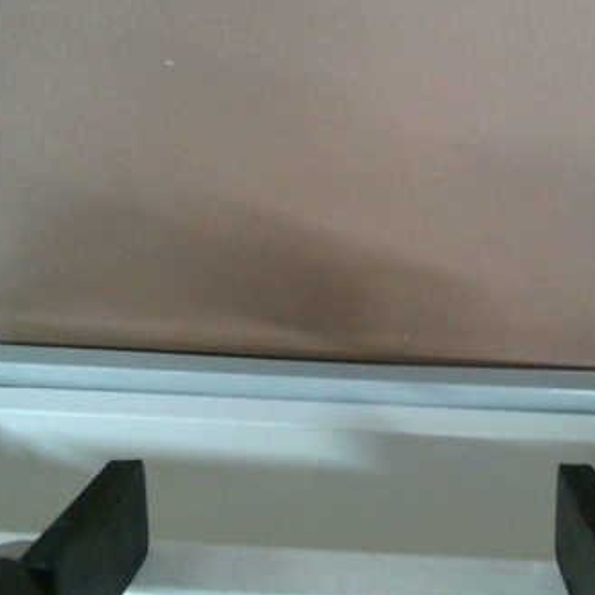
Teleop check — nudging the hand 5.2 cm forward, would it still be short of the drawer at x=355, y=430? no
